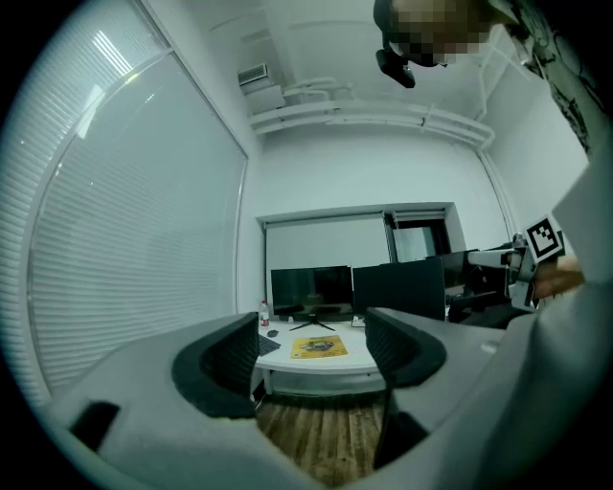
Q: depth of the point at (390,130)
No need to be exact.
A: 1.5 m
Q: If I'm looking through this camera, how far away is the point at (394,224)? No need to be exact.
A: 1.4 m
Q: Which one's further back, the point at (310,279) or the point at (372,132)?
A: The point at (372,132)
Q: Can you estimate how far the point at (372,132) is from the point at (390,130)? No need to be exact.
A: 0.3 m
Q: How far does the point at (364,227) lie from the point of view of this shot? No need to be exact.
A: 1.4 m
Q: How long would a straight line from the point at (310,279) to the point at (364,227) be? No need to be exact.
A: 0.8 m
Q: What depth would a depth sensor at the camera report for the point at (266,218)? No need to be exact.
A: 1.5 m
